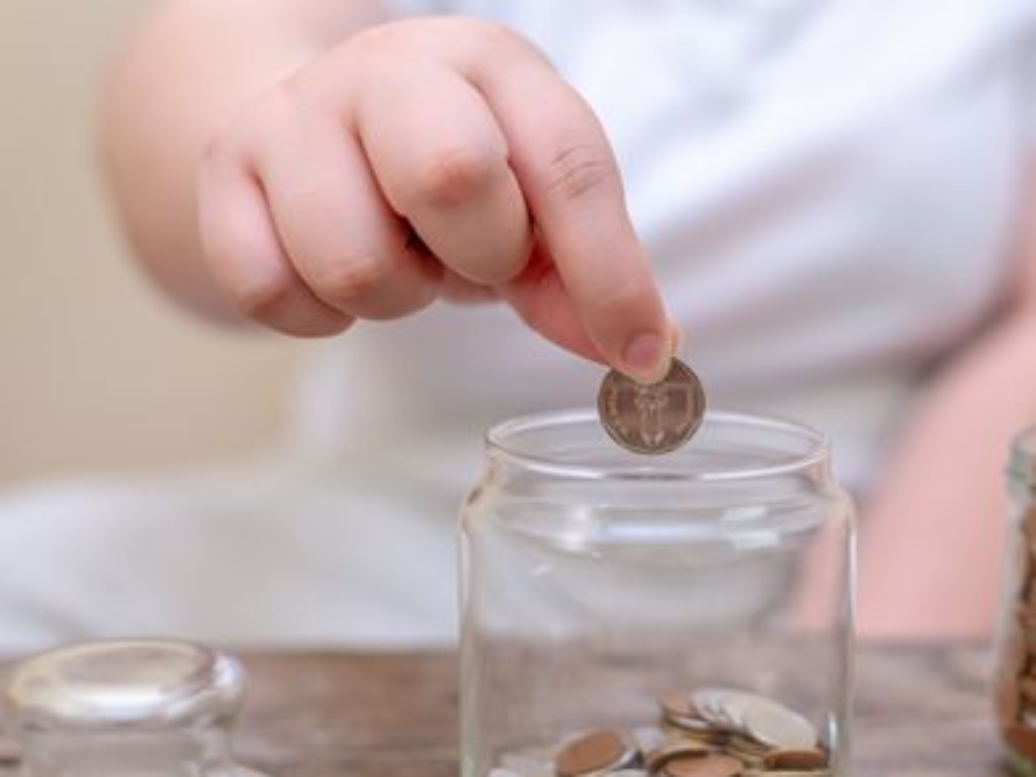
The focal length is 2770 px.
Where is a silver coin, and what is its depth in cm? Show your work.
Pixel: (651, 410)
Edge pixels: (601, 416), (704, 405)
Size in the image = √((704 − 601)² + (416 − 405)²) = 104 px
Real size ≈ 2.0 cm
Depth = focal length × real size / size in the image = 2770 × 2.0 / 104 = 53.3 cm
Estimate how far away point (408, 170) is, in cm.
51.5
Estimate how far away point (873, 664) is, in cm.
65.8
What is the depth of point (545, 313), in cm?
54.8
